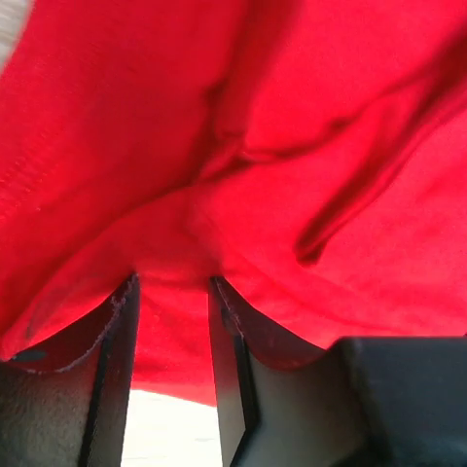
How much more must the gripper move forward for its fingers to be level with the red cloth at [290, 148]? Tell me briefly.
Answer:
Looks like 0.018m.
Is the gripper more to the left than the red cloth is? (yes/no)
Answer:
Yes.
